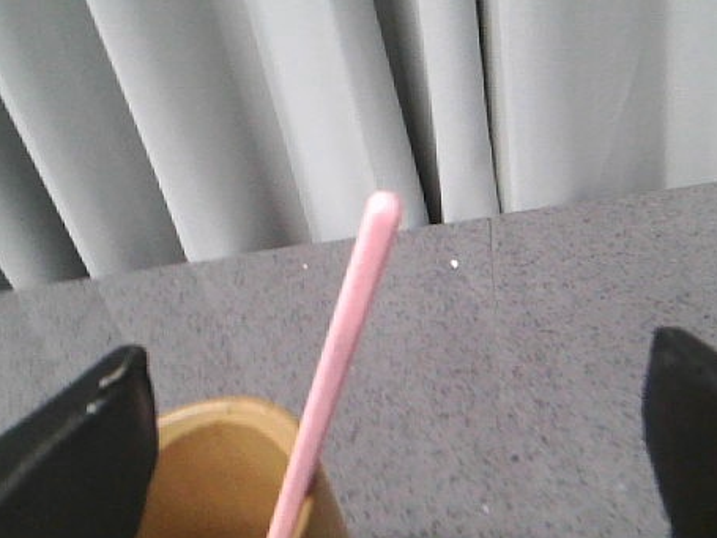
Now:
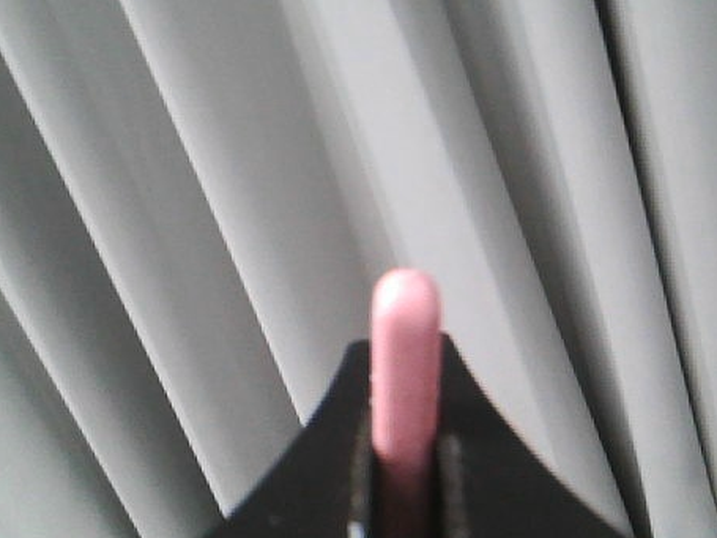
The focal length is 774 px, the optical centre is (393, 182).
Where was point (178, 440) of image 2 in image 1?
[3, 125]
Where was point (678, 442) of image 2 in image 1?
[470, 131]
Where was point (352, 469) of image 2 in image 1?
on the gripper
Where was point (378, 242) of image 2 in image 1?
out of view
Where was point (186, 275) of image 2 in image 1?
out of view
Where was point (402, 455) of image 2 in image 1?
moved
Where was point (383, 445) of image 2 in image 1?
moved
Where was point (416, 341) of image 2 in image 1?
moved
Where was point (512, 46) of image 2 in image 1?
out of view
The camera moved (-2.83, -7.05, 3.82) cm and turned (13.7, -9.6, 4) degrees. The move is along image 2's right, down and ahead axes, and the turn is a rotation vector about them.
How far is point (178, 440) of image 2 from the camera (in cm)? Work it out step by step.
Same point in image 1: (3, 125)
Lens distortion: small
Without the rotation = (3, 125) rotated by (-13.7, 9.6, -4) degrees = (154, 331)
Parallax in y = 331 - 440 = -109 px
Pixels from centre = 331 - 182 = 149 px
Depth = (focal length · move down - pixels from centre · move ahead) / parallax = (774 · (-7.05) - 149 · 3.82) / (-109) = (-5456.7 - 569.18) / (-109) = -6025.88 / (-109) = 55.3 cm
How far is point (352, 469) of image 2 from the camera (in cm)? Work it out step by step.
Same point in image 1: it moves with the camera, so can't triangulate
Estimated depth ≈ 7.8 cm
